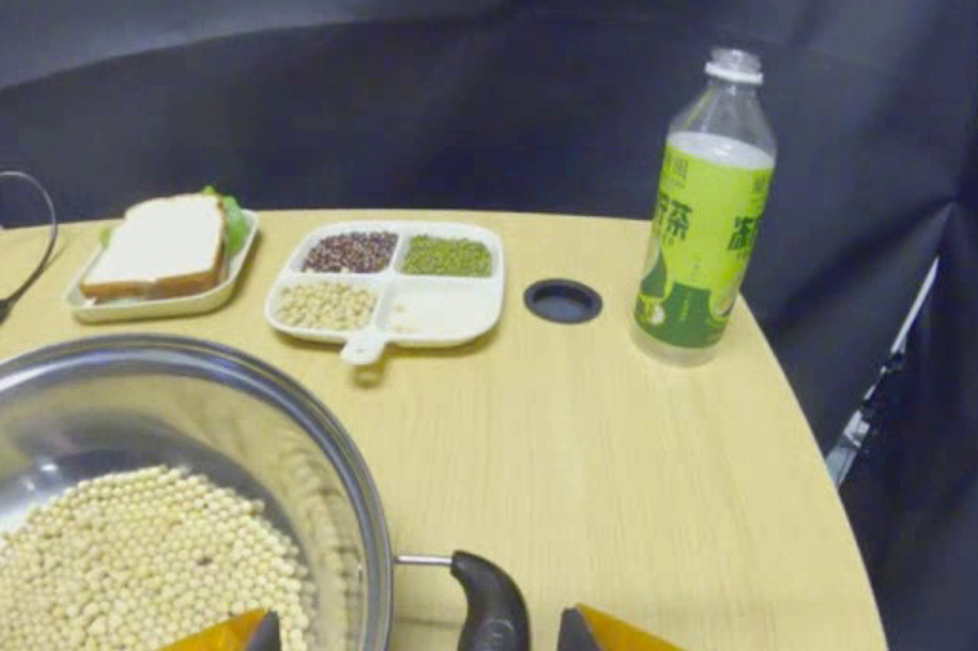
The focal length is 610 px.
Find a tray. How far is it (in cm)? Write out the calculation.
Position in the image: (435, 310)
Endpoints: (268, 291), (504, 291)
Apparent span = 504 - 268 = 236 px
True span ≈ 17.0 cm
Distance from the camera = focal length · true span / apparent span = 610 · 17.0 / 236 = 43.9 cm
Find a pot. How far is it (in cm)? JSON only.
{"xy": [114, 405], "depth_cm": 27.8}
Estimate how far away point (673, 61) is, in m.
0.52
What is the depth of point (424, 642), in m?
0.24
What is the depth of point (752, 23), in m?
0.46
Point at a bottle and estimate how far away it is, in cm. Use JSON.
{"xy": [722, 143], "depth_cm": 26.9}
